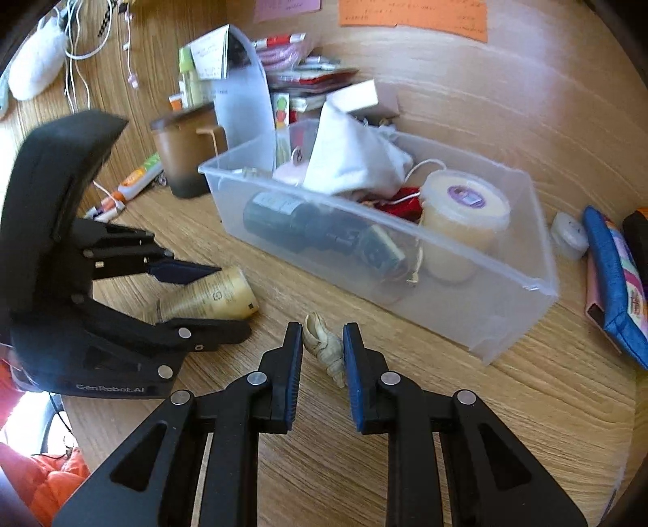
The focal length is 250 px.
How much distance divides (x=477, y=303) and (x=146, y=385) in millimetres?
158

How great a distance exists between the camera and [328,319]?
0.545ft

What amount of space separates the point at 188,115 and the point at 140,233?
0.527 ft

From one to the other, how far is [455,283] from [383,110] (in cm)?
25.8

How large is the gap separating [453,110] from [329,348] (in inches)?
12.70

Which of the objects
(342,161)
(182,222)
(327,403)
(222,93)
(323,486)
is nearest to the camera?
(323,486)

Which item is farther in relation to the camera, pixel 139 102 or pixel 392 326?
pixel 139 102

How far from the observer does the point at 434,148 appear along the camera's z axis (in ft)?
0.668

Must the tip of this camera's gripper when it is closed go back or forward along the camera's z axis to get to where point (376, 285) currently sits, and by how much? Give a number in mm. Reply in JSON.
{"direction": "forward", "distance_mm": 24}

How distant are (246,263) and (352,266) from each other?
0.317 feet

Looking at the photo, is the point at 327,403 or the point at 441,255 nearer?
the point at 441,255

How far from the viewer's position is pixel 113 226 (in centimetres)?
13.6

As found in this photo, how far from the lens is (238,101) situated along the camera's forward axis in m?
0.283

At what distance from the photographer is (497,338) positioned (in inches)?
4.46

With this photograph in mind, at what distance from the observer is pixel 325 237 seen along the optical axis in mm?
151

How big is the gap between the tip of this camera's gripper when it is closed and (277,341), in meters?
0.040

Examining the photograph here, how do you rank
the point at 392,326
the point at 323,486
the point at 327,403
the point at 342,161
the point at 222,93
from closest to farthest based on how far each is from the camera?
the point at 323,486 → the point at 327,403 → the point at 392,326 → the point at 342,161 → the point at 222,93

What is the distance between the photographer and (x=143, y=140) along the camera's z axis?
31.9cm

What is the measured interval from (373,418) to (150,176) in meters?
0.437

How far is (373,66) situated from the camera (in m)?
0.259

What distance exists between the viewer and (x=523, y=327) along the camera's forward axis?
0.095 metres

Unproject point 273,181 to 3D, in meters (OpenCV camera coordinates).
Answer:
(-0.029, -0.055, 0.147)

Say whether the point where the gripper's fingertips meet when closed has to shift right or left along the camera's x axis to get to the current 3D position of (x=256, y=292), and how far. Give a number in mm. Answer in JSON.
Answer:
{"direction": "left", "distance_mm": 49}

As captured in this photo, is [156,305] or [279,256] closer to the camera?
[156,305]

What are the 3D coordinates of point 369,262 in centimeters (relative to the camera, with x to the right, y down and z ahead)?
(2.9, -0.4, 14.2)

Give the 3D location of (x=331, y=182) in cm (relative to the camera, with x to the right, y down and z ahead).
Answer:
(0.9, -6.9, 18.9)

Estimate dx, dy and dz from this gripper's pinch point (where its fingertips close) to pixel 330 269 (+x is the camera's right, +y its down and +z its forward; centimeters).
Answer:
(0.6, -3.7, 4.4)
